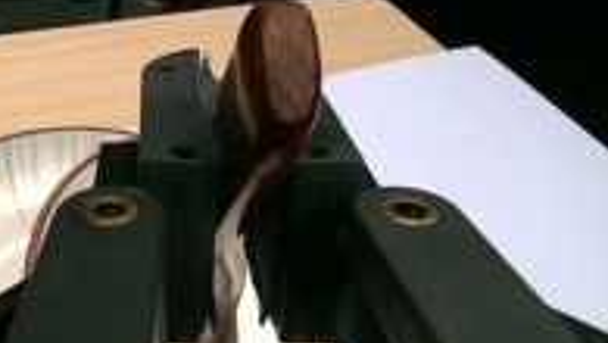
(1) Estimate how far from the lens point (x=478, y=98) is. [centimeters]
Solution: About 48.7 centimeters from the camera.
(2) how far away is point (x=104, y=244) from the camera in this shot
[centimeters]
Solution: It's roughly 6.7 centimeters from the lens.
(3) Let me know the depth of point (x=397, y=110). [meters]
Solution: I'd say 0.426 meters.
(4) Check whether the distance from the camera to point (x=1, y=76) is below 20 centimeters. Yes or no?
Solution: no
